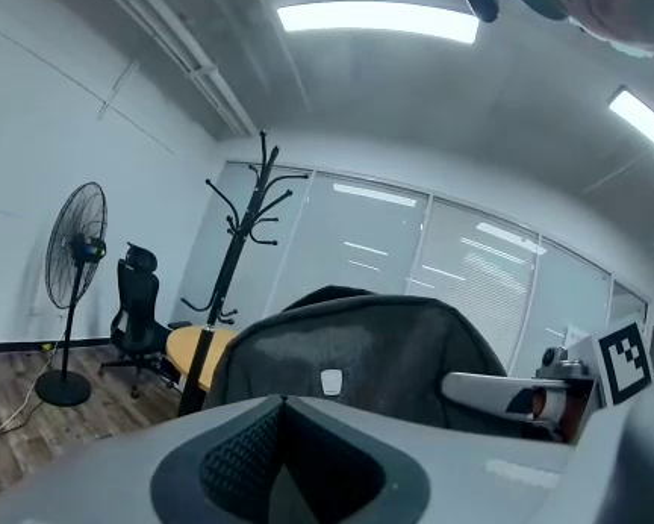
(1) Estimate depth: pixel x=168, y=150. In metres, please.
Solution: 1.845 m
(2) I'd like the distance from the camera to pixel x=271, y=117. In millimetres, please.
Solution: 2399 mm
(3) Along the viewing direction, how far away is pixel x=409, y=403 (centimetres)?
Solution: 18.9 cm
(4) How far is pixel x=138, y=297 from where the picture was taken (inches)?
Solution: 48.5 in
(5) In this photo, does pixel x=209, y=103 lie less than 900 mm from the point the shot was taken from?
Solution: No
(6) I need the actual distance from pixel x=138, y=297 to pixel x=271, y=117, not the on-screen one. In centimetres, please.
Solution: 234.8 cm
